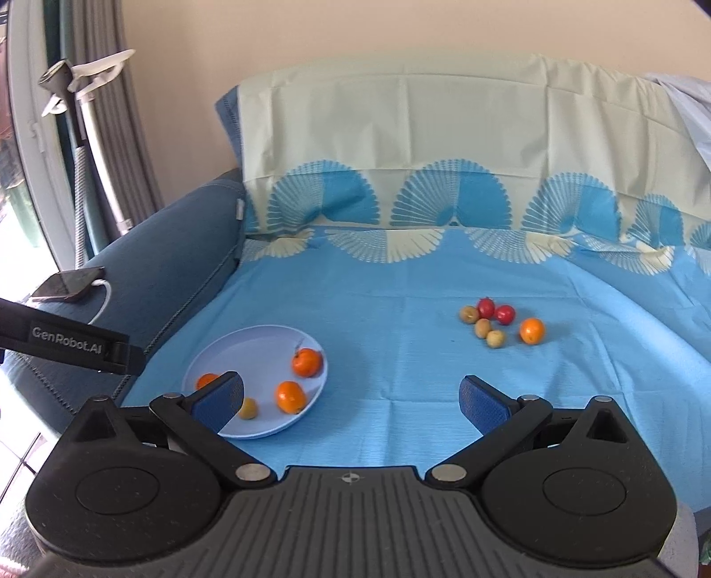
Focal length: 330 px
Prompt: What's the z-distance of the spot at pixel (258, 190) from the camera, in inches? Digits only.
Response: 28.8

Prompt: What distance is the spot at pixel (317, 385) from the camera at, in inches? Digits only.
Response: 15.9

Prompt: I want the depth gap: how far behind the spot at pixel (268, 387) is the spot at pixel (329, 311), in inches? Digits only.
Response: 5.2

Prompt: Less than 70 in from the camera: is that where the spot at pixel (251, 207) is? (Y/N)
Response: Y

